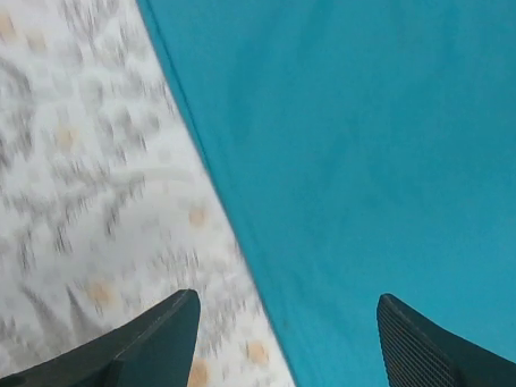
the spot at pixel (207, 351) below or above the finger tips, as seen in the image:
below
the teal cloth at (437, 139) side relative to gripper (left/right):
right
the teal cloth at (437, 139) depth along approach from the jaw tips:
164 mm
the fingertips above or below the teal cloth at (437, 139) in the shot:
below
